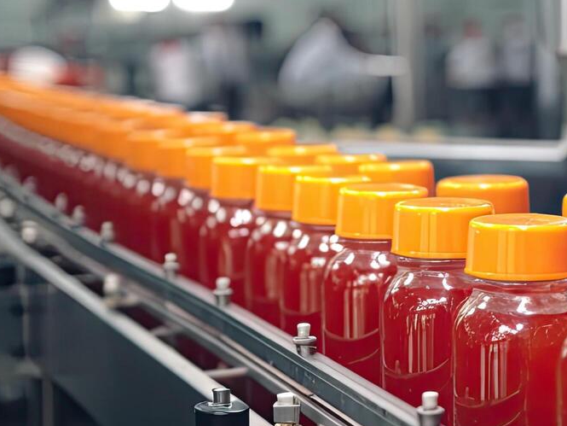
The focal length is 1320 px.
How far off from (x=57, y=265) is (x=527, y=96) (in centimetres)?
786

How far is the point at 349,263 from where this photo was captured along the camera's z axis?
83 centimetres

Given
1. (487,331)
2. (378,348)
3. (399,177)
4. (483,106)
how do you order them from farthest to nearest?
(483,106) → (399,177) → (378,348) → (487,331)

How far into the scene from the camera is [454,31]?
43.7 feet

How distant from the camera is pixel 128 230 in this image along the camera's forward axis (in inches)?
55.9

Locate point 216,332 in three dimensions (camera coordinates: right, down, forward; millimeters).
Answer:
(-52, 92, 1011)

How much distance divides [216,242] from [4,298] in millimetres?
582

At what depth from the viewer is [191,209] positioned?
1.19 metres

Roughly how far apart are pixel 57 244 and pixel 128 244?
21 centimetres

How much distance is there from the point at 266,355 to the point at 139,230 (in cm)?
52

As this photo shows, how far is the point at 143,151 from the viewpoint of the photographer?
136 centimetres

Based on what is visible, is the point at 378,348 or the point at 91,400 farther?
the point at 91,400

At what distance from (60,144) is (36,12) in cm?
959

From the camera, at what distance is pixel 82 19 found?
10.8 meters

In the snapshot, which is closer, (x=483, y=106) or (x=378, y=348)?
(x=378, y=348)

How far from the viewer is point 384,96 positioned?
7.17 meters

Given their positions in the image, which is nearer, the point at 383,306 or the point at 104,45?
the point at 383,306

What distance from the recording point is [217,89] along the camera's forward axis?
758 centimetres

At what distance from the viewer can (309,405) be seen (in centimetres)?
79

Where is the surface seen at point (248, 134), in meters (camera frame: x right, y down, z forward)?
(-0.04, -0.09, 1.44)

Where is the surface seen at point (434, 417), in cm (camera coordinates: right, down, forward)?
(7, 10, 64)

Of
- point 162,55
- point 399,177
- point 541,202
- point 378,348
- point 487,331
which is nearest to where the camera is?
point 487,331

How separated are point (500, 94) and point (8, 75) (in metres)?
5.47
